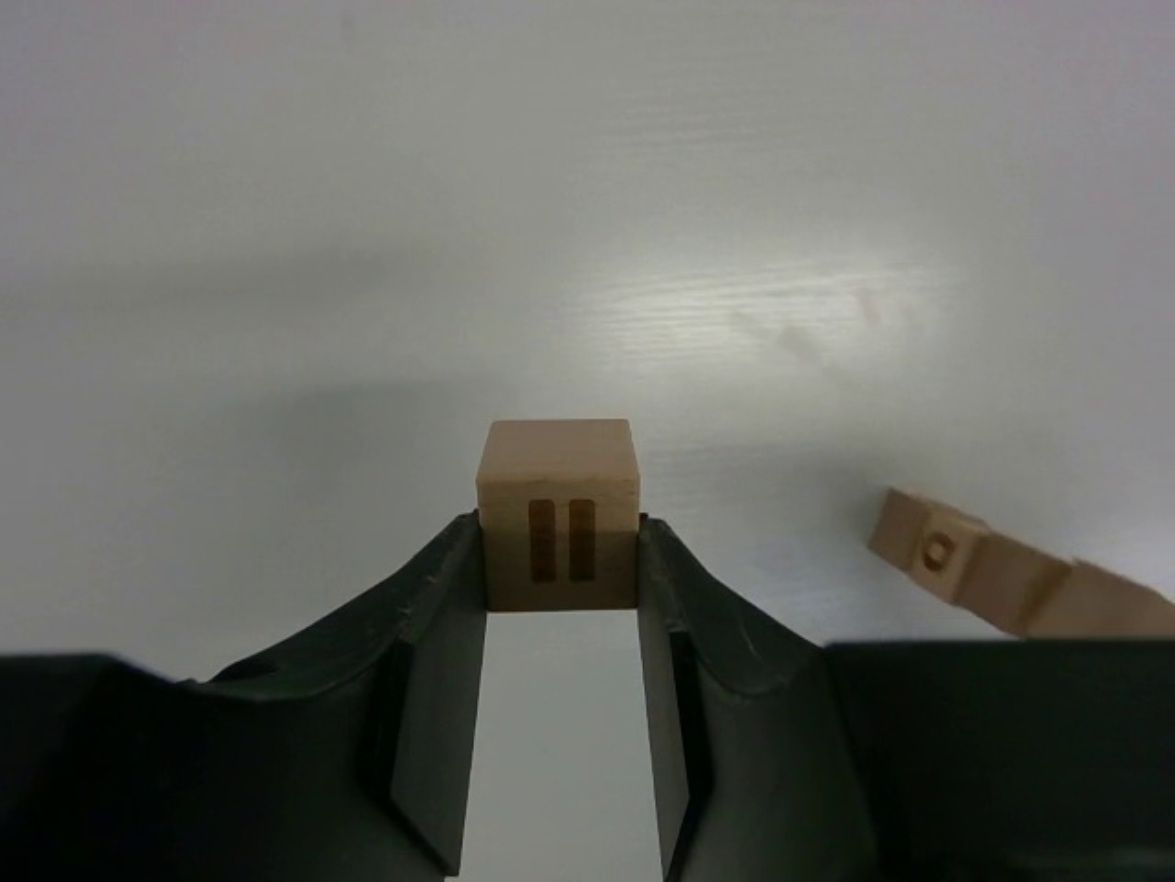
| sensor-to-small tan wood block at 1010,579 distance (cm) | 24 |
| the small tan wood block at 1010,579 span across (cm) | 3 |
